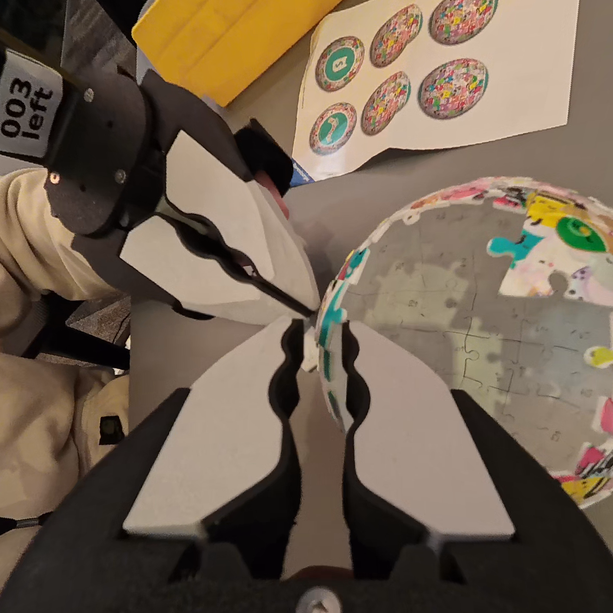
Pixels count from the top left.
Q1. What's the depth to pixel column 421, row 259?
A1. Roughly 0.116 m from the viewpoint.

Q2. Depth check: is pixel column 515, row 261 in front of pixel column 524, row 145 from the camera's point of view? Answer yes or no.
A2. yes

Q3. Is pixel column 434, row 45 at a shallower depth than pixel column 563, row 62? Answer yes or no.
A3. no

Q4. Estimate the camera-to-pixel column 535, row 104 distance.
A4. I'd say 0.239 m.

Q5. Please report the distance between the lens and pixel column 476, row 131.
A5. Roughly 0.256 m from the viewpoint.

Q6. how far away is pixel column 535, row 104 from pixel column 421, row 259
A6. It comes to 0.195 m.

